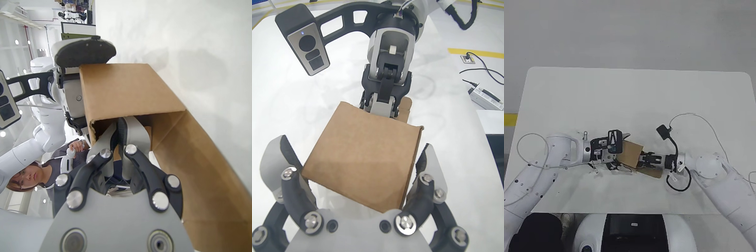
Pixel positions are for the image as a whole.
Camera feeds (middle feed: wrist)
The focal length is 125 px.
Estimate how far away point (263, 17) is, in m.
1.95
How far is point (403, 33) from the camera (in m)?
0.11
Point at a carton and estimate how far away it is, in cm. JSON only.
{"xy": [362, 160], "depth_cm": 9.9}
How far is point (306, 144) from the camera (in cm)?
19.5
